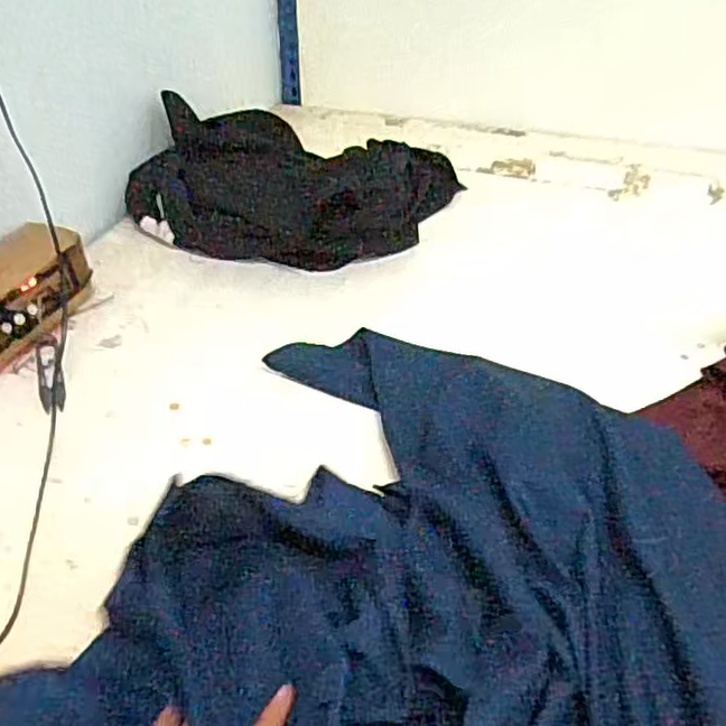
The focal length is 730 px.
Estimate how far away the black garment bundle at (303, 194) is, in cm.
95.2
